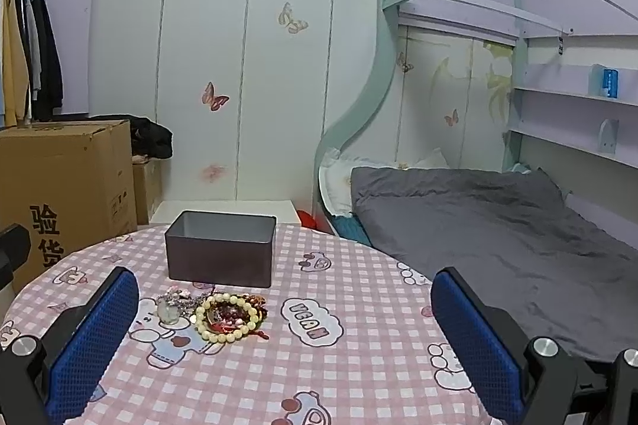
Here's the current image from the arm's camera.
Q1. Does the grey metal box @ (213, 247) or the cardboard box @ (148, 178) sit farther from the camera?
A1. The cardboard box.

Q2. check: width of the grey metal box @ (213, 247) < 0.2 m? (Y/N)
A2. Y.

